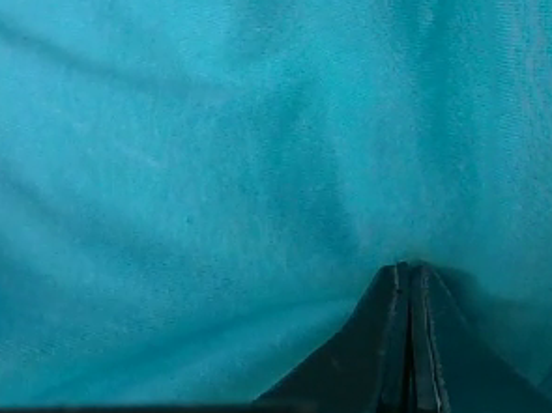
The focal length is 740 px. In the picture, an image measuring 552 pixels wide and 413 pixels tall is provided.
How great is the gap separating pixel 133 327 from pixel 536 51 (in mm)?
98

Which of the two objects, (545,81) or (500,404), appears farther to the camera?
(545,81)

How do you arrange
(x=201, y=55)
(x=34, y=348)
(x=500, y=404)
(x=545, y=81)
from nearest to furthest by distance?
(x=500, y=404) → (x=545, y=81) → (x=201, y=55) → (x=34, y=348)

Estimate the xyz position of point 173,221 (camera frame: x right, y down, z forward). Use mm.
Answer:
(-19, 3, 150)

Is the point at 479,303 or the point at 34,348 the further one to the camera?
the point at 34,348

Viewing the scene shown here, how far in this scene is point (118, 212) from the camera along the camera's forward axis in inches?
6.06

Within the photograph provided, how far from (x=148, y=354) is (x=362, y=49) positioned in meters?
0.078

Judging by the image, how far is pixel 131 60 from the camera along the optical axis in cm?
14.7

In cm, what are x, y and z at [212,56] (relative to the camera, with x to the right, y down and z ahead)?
(-1.1, -2.8, 14.0)

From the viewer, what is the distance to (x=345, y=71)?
0.131 metres

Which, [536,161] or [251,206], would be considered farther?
[251,206]

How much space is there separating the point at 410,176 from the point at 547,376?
0.044 meters

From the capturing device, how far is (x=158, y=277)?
154 mm

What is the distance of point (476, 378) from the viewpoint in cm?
8.7

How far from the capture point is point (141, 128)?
5.85 inches

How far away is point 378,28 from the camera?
0.125 meters

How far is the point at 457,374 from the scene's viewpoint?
0.289 feet

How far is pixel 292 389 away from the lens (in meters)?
0.088

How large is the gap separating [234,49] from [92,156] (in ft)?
0.123

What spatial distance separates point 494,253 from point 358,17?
0.047 meters

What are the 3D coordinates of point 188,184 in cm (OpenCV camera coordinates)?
(-1.6, -0.4, 14.7)

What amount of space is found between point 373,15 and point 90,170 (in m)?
0.066

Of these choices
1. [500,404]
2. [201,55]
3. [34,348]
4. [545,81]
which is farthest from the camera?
[34,348]
